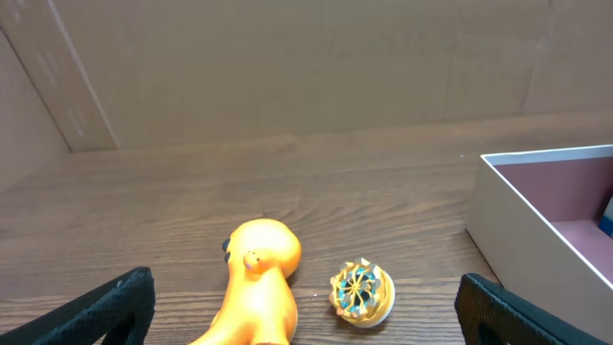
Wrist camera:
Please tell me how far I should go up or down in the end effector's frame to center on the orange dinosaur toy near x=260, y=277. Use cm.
Down 9.7 centimeters
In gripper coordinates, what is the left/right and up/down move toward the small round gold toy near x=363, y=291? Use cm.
Right 4.5 centimeters; down 12.2 centimeters
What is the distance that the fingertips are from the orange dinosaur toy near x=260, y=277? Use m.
0.144 meters
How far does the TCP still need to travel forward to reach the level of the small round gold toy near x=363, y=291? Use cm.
11.0 centimeters
